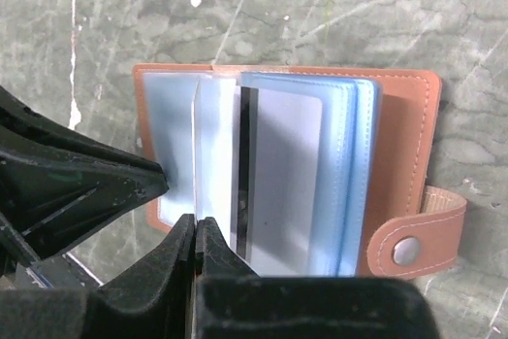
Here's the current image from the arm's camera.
How far apart sideways are the gripper tips and the card holder located at (412, 220), and in what direction (centimeters)? Leave out the unit. Positive means right.
6.6

